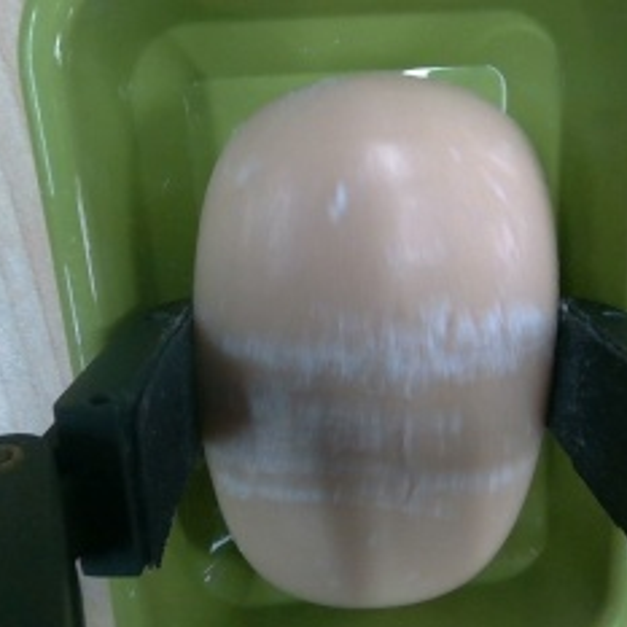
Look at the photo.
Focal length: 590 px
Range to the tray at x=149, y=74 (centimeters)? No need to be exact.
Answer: 10
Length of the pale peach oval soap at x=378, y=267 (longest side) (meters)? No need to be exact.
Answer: 0.07
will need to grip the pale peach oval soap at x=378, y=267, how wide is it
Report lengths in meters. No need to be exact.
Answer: 0.05
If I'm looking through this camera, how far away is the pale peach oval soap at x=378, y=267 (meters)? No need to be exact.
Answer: 0.07
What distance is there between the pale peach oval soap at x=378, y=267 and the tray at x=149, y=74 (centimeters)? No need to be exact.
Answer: 6
